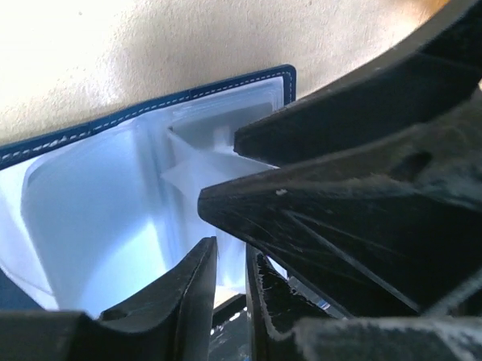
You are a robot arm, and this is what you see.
Lining my fingers up with the card holder located at <97, 170> takes a sideways move of 5.4 centimetres to the left.
